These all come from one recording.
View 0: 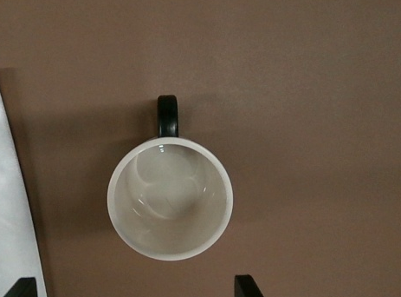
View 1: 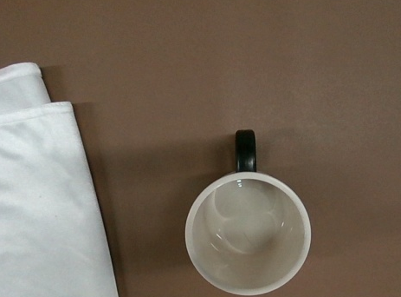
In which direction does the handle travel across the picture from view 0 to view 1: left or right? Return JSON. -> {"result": "right"}
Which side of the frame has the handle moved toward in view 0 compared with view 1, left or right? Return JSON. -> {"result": "left"}
